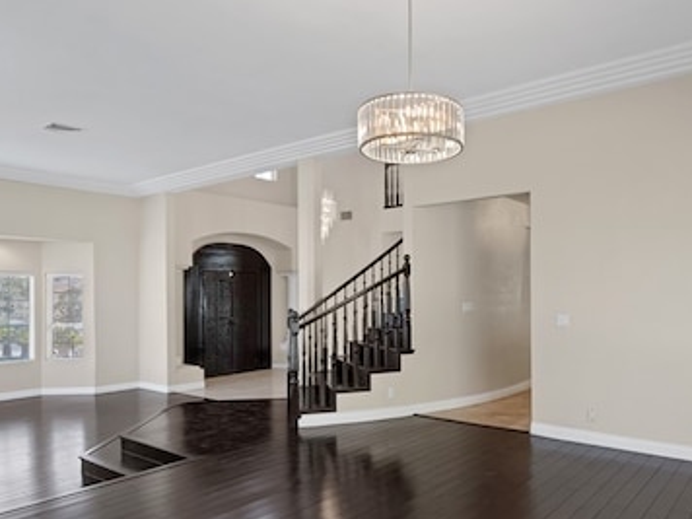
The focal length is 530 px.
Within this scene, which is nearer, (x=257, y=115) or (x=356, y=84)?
(x=356, y=84)

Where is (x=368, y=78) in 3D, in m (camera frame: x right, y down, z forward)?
(0.24, -1.63, 5.00)

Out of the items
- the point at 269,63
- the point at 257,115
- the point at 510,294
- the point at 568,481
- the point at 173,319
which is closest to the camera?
the point at 568,481

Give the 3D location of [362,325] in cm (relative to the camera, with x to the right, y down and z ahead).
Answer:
(25, 88, 688)

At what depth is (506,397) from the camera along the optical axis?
7.17 m

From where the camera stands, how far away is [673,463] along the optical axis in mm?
4005

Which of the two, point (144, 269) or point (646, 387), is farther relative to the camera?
point (144, 269)

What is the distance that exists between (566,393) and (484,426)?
3.56 feet

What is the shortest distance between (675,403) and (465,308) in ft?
9.71

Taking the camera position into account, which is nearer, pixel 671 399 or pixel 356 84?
pixel 671 399

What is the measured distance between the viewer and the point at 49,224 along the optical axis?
29.7 ft

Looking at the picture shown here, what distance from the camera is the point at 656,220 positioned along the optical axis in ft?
14.3

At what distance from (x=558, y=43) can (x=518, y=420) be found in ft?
12.9

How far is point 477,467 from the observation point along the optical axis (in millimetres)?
4218

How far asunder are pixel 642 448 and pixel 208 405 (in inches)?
221

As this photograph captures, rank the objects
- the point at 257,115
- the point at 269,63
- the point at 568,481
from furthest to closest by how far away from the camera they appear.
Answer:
the point at 257,115 → the point at 269,63 → the point at 568,481

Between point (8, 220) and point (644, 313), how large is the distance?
872cm

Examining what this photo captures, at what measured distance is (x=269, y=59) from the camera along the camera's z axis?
470cm

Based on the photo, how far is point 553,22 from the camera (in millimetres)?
3835

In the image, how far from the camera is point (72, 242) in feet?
30.7

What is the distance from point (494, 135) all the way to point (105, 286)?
7084 millimetres

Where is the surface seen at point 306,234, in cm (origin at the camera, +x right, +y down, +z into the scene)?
(-45, -29, 692)

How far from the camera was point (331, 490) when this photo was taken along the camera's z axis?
386 cm
